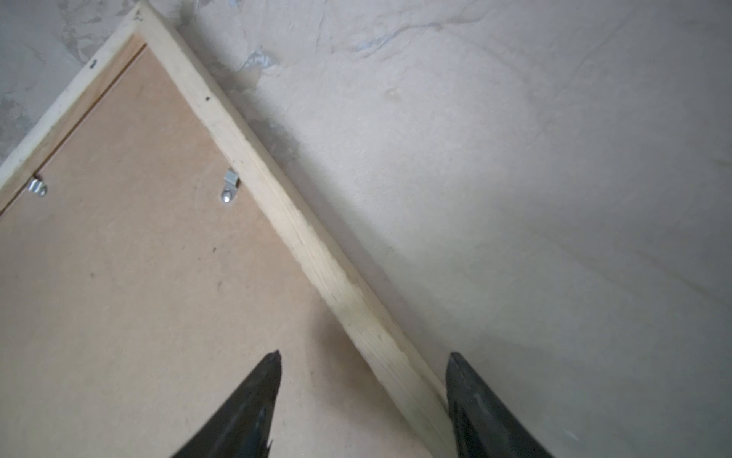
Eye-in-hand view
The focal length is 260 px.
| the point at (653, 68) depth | 10.7 cm |
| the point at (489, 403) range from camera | 7.1 cm |
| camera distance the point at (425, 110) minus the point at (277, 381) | 3.1 cm |
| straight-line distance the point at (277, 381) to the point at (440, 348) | 6.7 cm |
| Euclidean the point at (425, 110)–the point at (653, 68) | 9.2 cm |
